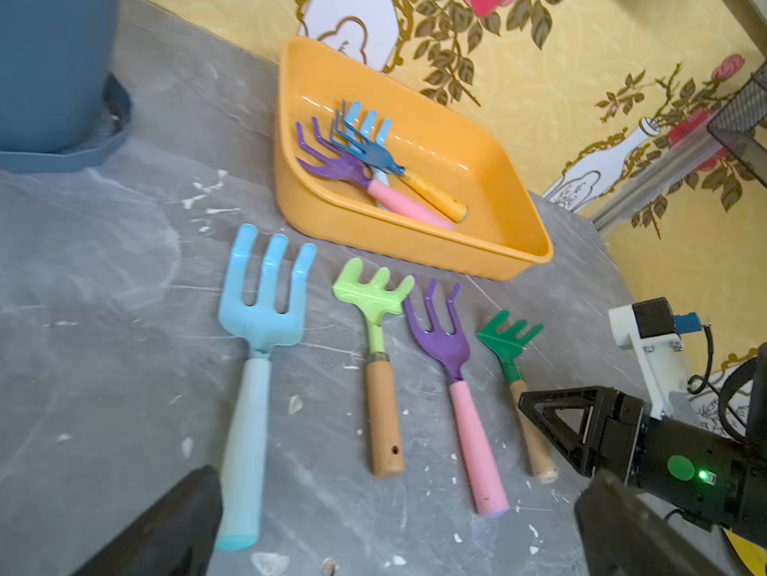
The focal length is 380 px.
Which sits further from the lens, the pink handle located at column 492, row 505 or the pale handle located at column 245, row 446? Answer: The pink handle.
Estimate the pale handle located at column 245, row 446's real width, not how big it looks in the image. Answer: About 0.9 inches.
